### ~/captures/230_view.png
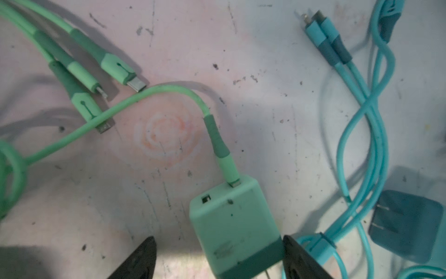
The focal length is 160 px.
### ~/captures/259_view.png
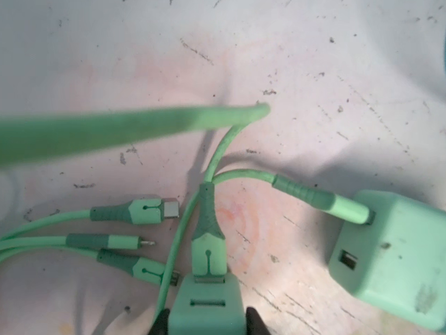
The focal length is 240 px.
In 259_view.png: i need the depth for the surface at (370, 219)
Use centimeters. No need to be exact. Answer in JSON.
{"answer_cm": 9}
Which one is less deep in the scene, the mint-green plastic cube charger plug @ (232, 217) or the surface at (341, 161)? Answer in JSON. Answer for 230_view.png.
{"answer": "mint-green plastic cube charger plug @ (232, 217)"}
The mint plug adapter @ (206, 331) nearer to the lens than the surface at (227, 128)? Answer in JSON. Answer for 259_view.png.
{"answer": true}
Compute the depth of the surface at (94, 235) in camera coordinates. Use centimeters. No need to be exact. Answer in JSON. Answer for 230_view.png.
{"answer_cm": 9}
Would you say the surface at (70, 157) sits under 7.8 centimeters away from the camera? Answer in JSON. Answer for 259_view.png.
{"answer": false}
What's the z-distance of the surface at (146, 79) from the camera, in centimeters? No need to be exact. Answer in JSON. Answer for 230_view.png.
{"answer_cm": 9}
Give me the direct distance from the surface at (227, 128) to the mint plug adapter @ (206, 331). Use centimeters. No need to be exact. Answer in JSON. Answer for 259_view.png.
{"answer_cm": 8}
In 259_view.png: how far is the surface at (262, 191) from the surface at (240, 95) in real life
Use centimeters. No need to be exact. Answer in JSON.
{"answer_cm": 4}
